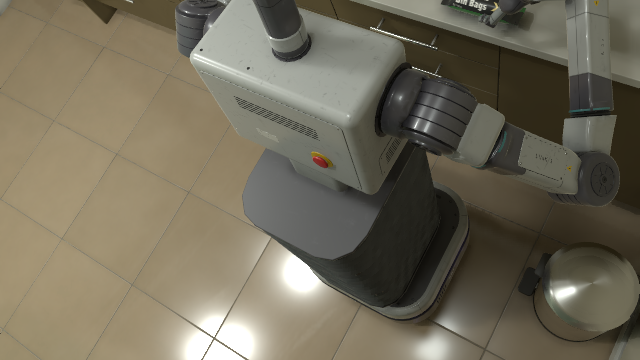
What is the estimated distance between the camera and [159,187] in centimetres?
250.0

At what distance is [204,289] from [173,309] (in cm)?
15.1

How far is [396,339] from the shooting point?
2.01 m

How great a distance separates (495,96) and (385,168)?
2.305 ft

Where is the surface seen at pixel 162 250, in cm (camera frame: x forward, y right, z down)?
(238.6, -66.8, 29.9)

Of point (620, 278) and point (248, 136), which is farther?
point (620, 278)

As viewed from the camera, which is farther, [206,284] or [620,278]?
[206,284]

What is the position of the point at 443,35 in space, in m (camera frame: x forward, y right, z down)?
(1.461, 0.321, -0.375)

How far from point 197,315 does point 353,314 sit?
0.64 meters

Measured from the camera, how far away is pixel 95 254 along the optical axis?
2468 millimetres

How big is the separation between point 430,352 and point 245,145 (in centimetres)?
114.8

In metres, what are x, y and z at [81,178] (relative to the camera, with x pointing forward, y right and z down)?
(2.634, -1.117, -0.007)

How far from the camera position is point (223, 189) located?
2.41m

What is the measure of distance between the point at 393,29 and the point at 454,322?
3.414 ft

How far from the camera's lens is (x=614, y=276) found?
5.048 feet

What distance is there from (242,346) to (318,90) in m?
1.50

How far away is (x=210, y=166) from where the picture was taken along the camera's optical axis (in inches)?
97.14

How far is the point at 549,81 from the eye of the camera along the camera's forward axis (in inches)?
55.25

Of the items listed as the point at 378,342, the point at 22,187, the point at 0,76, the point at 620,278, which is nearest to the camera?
the point at 620,278

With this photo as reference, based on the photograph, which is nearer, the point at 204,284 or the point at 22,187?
the point at 204,284

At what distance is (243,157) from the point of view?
2439mm

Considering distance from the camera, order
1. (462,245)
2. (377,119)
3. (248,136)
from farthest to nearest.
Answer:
(462,245), (248,136), (377,119)

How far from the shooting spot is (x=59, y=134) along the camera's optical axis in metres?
2.77
